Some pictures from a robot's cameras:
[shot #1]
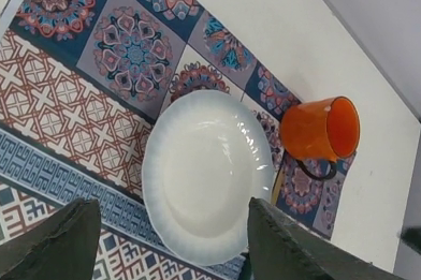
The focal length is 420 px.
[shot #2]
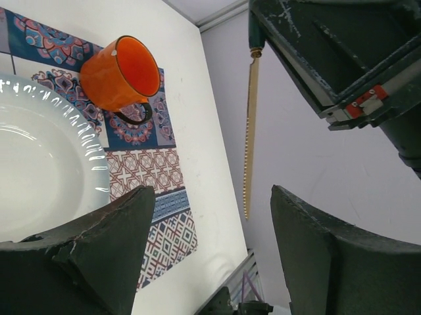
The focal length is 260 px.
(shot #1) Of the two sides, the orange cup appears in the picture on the right.
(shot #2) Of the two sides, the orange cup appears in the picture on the left.
